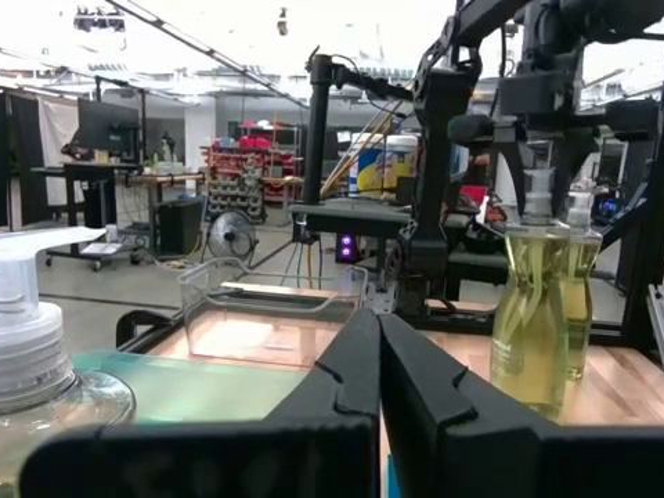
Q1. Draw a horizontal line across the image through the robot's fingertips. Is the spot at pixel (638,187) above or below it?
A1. Above.

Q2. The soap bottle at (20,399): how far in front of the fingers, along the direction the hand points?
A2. 0.9 cm.

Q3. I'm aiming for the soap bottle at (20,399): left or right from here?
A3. Left.

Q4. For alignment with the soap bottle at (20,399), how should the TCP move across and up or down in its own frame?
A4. Left 10.3 cm, then down 2.8 cm.

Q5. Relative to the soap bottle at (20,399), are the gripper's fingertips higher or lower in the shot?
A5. Higher.

